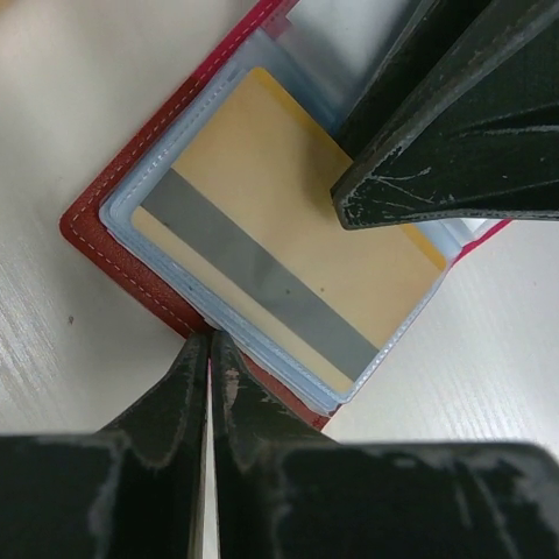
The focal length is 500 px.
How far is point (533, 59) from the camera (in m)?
0.090
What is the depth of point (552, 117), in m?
0.097
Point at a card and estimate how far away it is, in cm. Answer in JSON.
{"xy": [326, 284], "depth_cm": 14.6}
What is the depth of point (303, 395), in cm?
15.1
